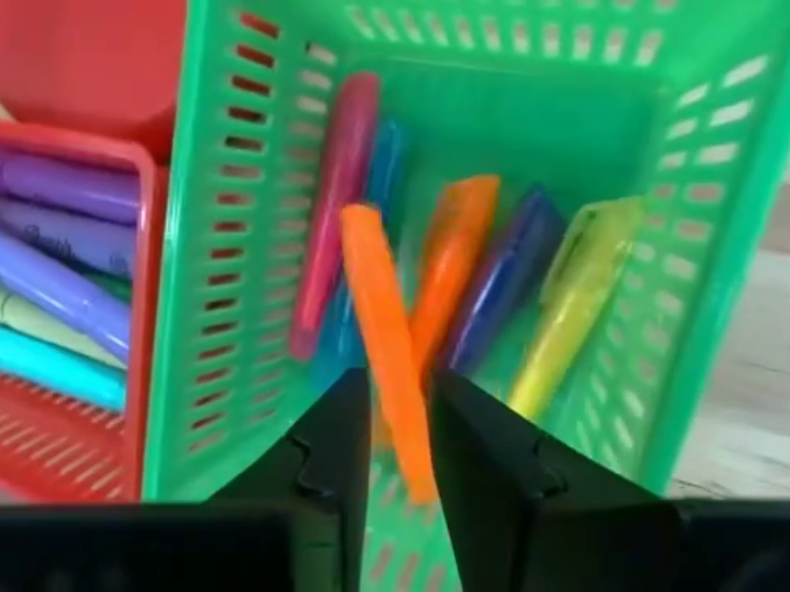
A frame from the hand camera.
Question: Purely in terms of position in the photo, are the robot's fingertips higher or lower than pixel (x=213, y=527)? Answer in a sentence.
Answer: The robot's fingertips are higher in the photo.

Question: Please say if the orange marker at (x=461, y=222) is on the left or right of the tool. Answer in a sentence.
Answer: Compared with the jaws, the orange marker at (x=461, y=222) is off to the right.

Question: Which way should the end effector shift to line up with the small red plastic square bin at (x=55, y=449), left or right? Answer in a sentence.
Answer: Relative to the end effector, the small red plastic square bin at (x=55, y=449) falls on the left.

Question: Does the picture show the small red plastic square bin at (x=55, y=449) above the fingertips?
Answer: No.

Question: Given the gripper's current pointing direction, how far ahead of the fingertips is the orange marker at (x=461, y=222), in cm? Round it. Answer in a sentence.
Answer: Looking down the gripper's axis, the fingertips are behind the orange marker at (x=461, y=222) by 4 centimeters.

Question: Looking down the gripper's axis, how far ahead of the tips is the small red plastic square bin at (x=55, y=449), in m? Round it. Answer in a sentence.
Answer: In the gripper's forward direction, the gap from the tips to the small red plastic square bin at (x=55, y=449) measures 0.06 meters.

